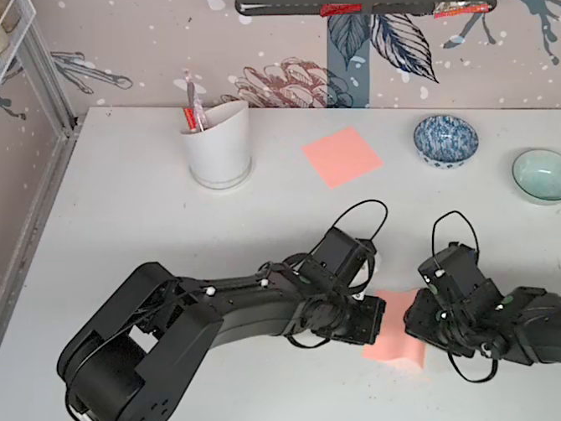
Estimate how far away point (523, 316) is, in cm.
65.7
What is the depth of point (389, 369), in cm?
90.3
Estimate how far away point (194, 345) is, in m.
0.496
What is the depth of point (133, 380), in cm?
48.9
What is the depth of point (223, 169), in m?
1.106
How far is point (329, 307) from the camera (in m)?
0.742
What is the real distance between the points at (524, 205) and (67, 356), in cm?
80.7
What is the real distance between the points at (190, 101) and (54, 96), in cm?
32.0
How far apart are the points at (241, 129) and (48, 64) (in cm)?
44.1
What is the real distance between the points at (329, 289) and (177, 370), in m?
0.293
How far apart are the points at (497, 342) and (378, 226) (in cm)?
24.5
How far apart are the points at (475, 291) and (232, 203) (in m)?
0.519
